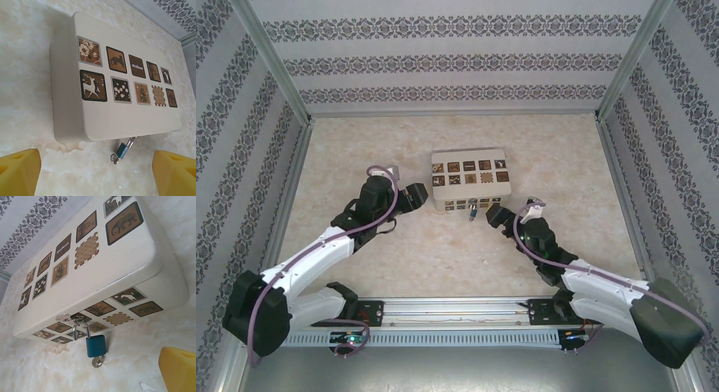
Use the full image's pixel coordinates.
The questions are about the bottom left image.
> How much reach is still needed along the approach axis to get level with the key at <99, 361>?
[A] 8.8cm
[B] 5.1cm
A
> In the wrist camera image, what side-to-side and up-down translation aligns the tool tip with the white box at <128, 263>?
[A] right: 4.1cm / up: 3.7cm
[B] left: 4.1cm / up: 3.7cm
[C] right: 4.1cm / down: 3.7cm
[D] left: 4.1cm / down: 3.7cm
A
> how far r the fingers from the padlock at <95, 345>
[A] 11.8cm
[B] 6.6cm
A
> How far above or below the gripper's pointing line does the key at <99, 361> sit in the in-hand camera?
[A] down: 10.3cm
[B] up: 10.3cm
A
